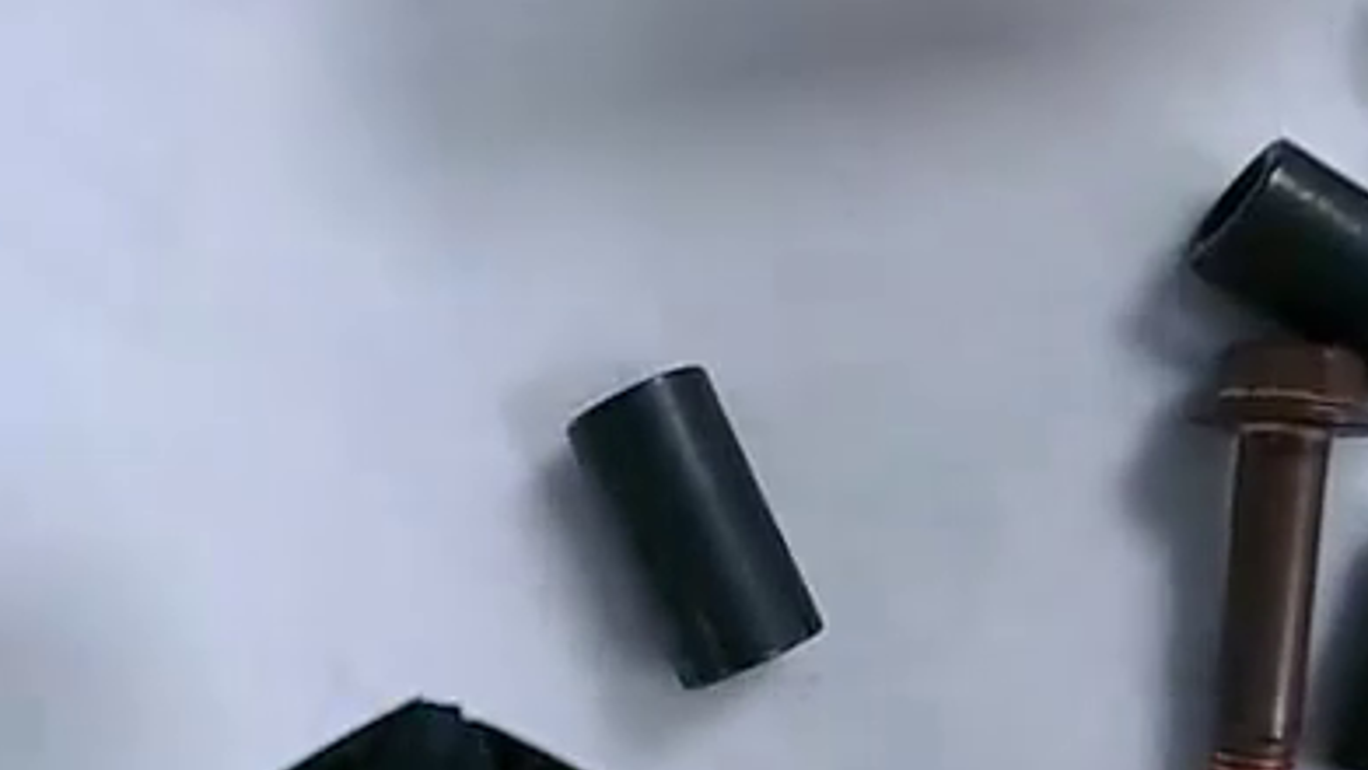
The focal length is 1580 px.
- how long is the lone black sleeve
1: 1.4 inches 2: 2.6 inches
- 1
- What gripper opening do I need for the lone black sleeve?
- 0.7 inches.
